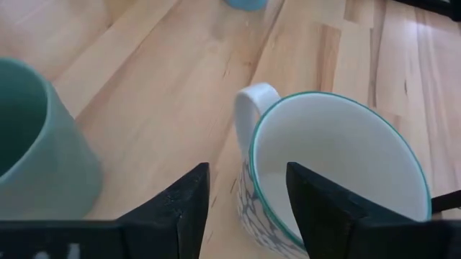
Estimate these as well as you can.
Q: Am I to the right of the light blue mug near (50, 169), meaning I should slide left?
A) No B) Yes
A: B
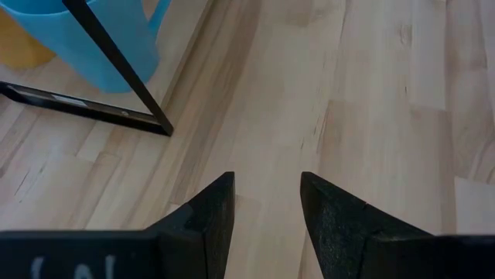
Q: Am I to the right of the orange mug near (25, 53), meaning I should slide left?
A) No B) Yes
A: B
